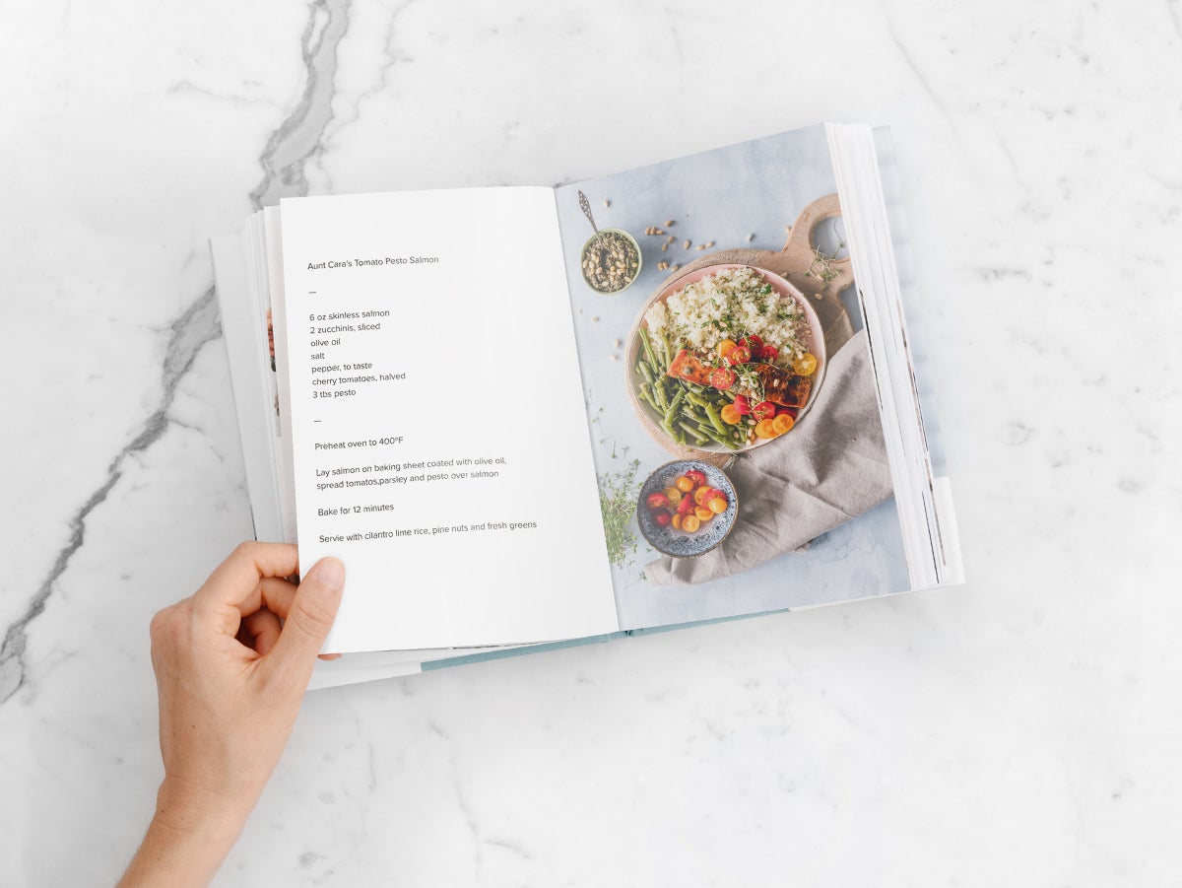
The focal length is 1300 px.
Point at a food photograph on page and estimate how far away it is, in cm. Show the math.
Location: (731, 386)
Endpoints: (695, 156), (762, 607)
Size in pixels = √((762 - 695)² + (607 - 156)²) = 456 px
True size ≈ 21.9 cm
Depth = focal length · true size / size in pixels = 1300 · 21.9 / 456 = 62.4 cm
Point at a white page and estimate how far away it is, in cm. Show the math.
Location: (444, 412)
Endpoints: (398, 195), (484, 643)
Size in pixels = √((484 - 398)² + (643 - 195)²) = 456 px
True size ≈ 21.9 cm
Depth = focal length · true size / size in pixels = 1300 · 21.9 / 456 = 62.4 cm
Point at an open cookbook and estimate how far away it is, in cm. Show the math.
Location: (590, 402)
Endpoints: (241, 426), (921, 378)
Size in pixels = √((921 - 241)² + (426 - 378)²) = 682 px
True size ≈ 32.8 cm
Depth = focal length · true size / size in pixels = 1300 · 32.8 / 682 = 62.5 cm
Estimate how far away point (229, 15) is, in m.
0.686
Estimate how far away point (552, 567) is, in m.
0.624
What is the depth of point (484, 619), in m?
0.619
